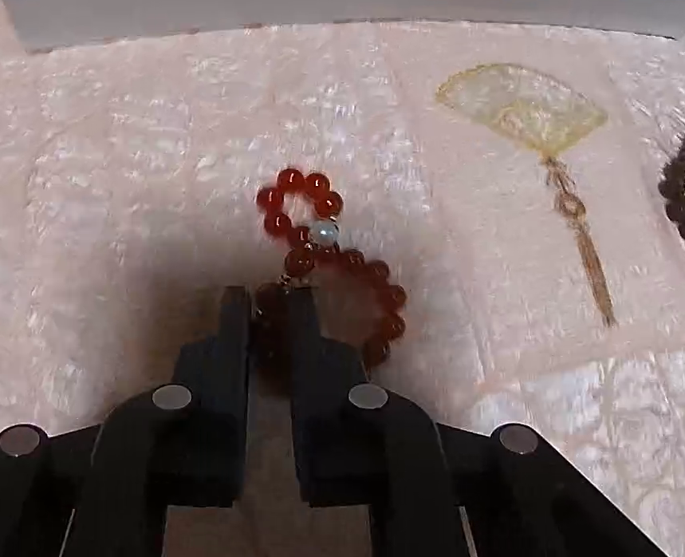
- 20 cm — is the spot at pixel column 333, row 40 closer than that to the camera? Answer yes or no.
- Yes
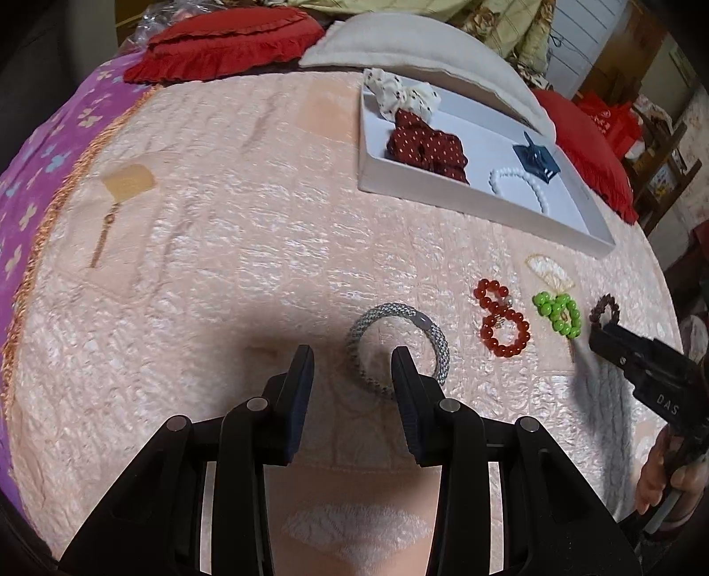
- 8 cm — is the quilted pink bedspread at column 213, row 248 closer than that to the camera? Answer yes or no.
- No
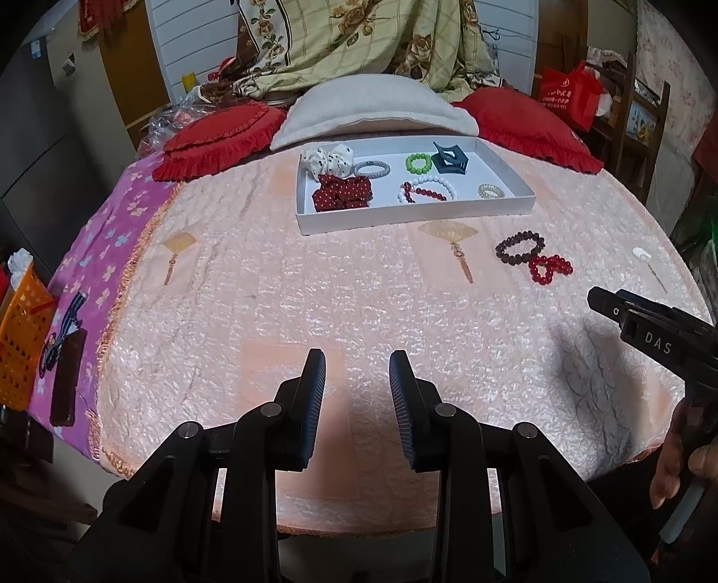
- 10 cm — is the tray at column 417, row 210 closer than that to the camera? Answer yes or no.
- No
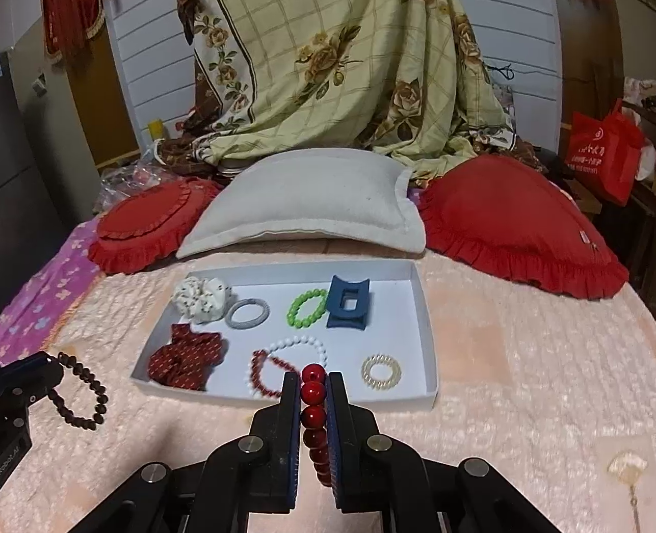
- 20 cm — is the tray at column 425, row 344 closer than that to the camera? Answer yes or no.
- No
